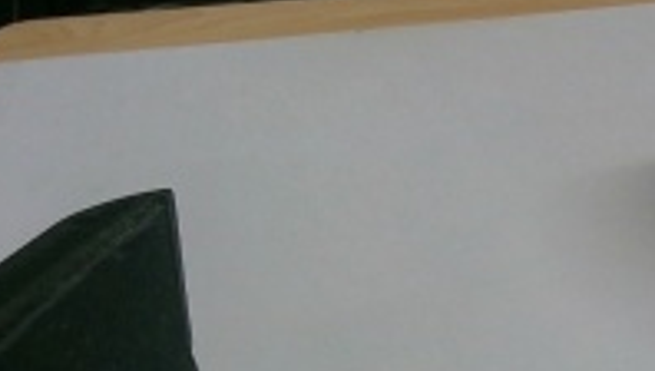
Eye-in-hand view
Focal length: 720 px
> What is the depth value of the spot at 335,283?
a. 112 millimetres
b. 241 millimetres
b
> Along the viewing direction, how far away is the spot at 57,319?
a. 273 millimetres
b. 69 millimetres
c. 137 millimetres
b
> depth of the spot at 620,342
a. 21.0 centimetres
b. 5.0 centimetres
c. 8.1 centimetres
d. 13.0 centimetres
a
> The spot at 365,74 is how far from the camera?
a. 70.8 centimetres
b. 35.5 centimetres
b
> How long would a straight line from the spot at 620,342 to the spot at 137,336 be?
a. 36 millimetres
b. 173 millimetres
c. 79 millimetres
b
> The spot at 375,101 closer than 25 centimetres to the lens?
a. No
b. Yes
a
